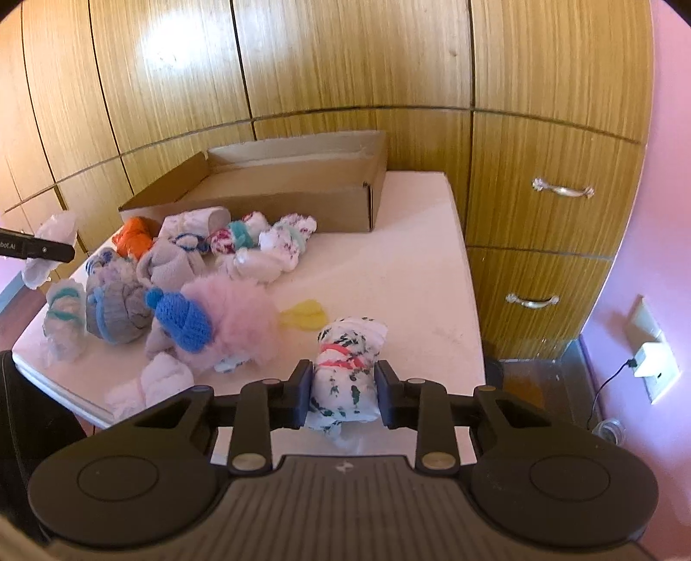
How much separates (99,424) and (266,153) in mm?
455

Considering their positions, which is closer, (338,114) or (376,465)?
(376,465)

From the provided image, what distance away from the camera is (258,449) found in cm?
6.0

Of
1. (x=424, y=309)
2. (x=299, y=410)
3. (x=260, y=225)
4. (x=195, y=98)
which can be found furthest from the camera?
(x=195, y=98)

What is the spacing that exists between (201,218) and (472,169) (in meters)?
0.392

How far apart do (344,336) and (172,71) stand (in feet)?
1.837

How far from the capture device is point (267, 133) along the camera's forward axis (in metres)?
0.460

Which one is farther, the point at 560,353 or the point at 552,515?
the point at 560,353

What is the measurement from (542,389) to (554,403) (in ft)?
0.169

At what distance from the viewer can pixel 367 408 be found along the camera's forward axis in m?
0.121

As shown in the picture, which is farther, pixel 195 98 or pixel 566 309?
pixel 566 309

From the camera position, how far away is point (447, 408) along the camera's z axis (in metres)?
0.078

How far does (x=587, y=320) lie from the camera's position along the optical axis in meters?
0.596

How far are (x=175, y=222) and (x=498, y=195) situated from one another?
0.464 m

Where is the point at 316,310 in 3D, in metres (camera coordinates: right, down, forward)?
(-0.023, 0.010, 0.221)

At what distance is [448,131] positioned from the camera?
41.3 cm

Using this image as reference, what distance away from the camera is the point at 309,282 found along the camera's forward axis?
0.247 m

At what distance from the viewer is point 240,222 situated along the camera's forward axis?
0.279 meters

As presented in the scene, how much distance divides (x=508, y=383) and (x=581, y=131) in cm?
58.3

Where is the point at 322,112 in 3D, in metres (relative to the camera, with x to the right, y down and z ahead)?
(-0.041, -0.277, 0.427)

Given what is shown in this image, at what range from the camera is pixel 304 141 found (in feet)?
1.501

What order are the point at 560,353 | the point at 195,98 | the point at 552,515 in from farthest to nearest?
1. the point at 560,353
2. the point at 195,98
3. the point at 552,515

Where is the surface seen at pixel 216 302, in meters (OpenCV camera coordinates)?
(-0.072, 0.004, 0.163)
